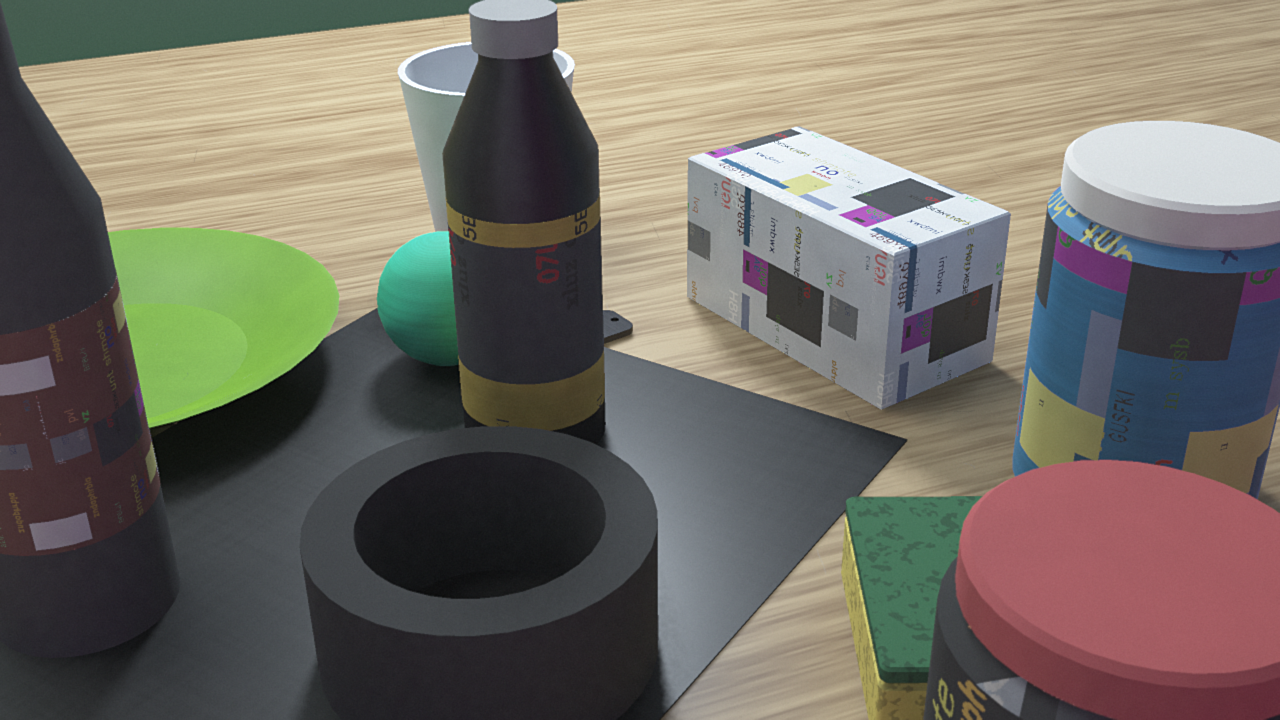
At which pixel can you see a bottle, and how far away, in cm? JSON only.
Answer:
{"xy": [525, 232], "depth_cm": 50.1}

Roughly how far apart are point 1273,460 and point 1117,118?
1.255 ft

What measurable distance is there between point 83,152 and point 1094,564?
0.698 metres

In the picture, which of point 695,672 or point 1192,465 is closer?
point 695,672

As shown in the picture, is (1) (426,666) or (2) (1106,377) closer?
(1) (426,666)

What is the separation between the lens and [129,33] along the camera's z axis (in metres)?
3.747

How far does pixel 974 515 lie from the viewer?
1.105 feet

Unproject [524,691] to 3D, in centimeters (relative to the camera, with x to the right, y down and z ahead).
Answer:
(-3.2, 9.2, 40.1)

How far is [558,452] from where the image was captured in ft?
1.534

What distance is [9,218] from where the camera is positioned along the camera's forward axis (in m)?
0.390

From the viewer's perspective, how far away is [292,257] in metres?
0.661

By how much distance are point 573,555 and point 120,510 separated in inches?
5.63

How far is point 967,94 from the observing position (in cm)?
92.0

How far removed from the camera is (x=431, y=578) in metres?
0.485

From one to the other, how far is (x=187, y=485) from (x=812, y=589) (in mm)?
236

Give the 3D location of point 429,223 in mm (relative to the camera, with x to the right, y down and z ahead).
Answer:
(-110, -71, 751)

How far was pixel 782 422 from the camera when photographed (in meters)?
0.574

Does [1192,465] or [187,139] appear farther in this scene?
[187,139]
